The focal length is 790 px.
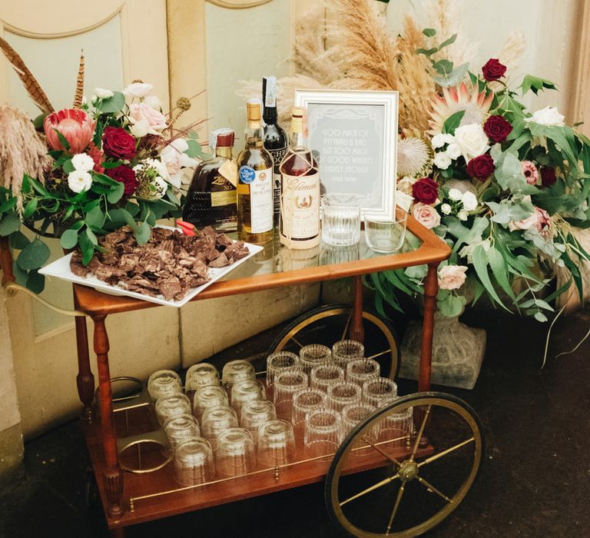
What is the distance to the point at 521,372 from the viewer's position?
2.63m

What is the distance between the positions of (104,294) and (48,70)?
745 millimetres

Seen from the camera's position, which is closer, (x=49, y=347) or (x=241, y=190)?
(x=241, y=190)

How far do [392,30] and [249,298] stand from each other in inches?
42.1

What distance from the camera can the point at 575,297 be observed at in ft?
10.0

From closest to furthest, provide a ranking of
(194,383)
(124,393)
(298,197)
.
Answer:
(298,197) → (194,383) → (124,393)

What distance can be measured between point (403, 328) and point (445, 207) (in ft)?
2.67

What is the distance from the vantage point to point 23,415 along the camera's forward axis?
2.20 metres

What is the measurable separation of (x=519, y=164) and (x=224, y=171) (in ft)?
2.73

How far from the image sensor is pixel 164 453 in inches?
72.1

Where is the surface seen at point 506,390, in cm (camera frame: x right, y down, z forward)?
(68, 39, 253)

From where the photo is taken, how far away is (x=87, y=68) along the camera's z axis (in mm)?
2029

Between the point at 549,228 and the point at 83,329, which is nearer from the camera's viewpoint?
the point at 83,329

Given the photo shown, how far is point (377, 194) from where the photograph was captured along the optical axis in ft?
6.06

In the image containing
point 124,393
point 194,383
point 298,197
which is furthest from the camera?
point 124,393

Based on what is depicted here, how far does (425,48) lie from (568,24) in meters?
0.64

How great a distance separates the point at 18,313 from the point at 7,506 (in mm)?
492

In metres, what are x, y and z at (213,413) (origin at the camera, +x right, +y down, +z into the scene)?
(-0.19, 0.34, 1.86)

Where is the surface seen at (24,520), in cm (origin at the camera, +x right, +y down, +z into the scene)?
(-67, 62, 195)

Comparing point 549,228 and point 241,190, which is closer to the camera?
point 241,190

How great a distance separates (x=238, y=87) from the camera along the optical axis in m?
2.45

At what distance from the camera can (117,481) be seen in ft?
5.33

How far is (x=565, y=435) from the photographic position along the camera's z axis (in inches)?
91.2
